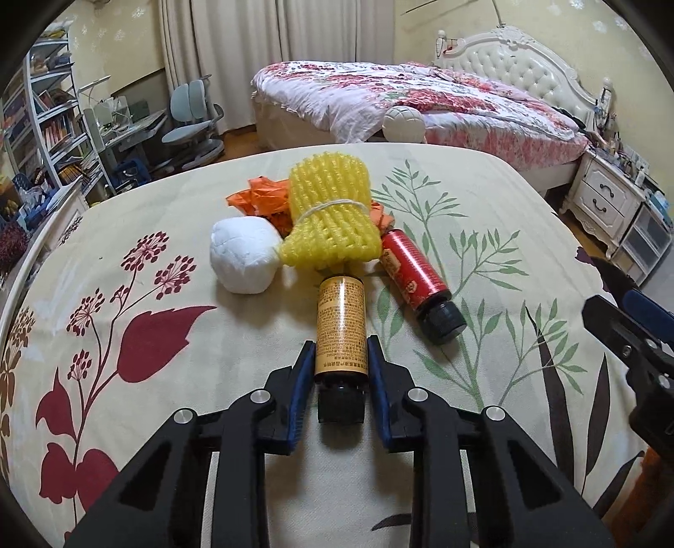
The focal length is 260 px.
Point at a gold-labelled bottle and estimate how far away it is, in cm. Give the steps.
Pixel: (340, 377)
Edge pixels: (316, 350), (366, 350)
Apparent size = 366 - 316 = 50 px
Physical size: about 2.1 cm
Depth = focal length * physical size / apparent size = 260 * 2.1 / 50 = 10.9 cm
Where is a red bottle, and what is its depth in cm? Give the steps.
Pixel: (420, 284)
Edge pixels: (403, 296), (438, 274)
Apparent size = sqrt((438 - 403)^2 + (296 - 274)^2) = 41 px
Physical size: about 2.2 cm
Depth = focal length * physical size / apparent size = 260 * 2.2 / 41 = 14.0 cm
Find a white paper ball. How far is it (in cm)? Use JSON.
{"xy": [244, 257], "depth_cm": 12.7}
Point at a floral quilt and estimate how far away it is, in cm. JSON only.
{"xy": [469, 111], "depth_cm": 56.1}
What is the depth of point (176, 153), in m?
1.95
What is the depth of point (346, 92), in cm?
55.1
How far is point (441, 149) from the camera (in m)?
0.30
